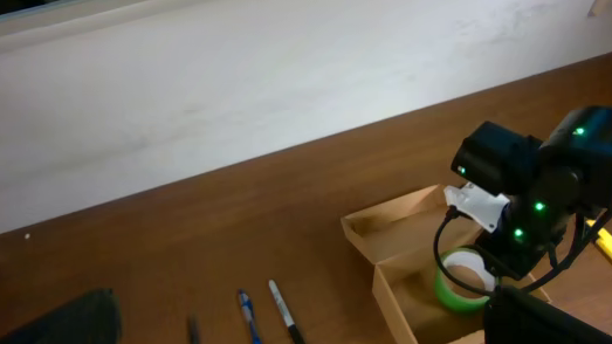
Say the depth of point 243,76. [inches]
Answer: 27.0 inches
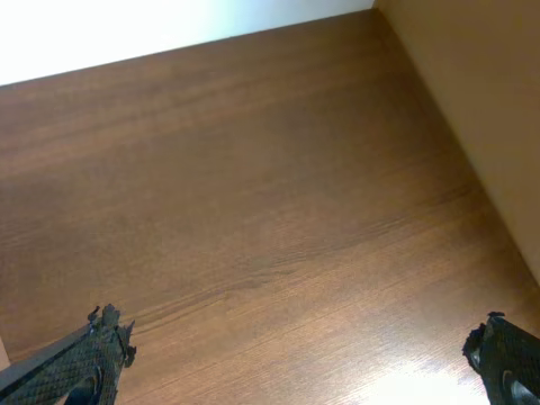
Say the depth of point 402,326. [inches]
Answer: 20.6 inches
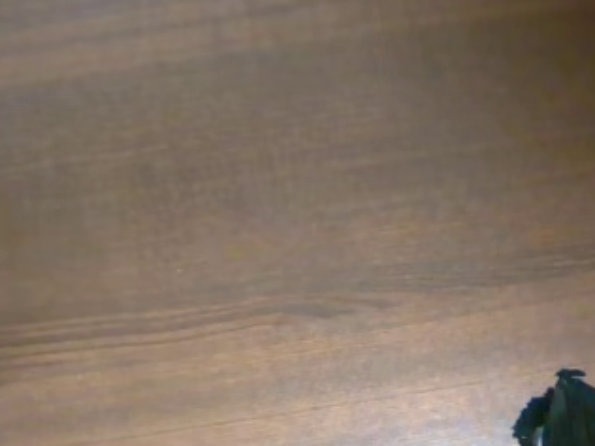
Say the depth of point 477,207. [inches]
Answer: 23.1 inches
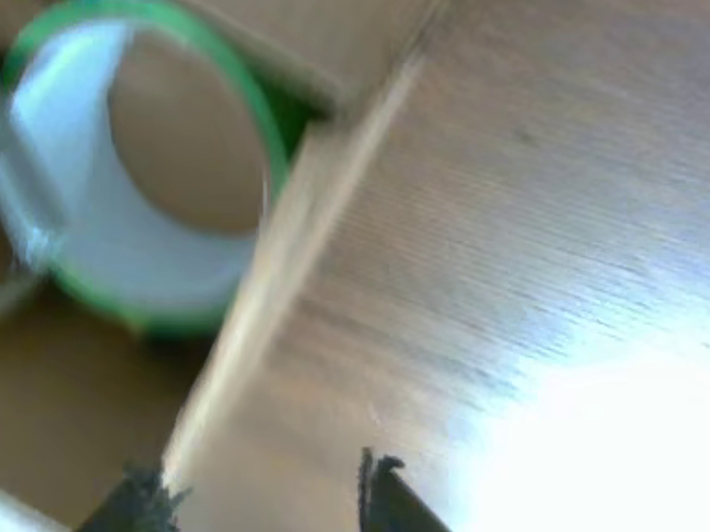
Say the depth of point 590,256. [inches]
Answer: 7.4 inches
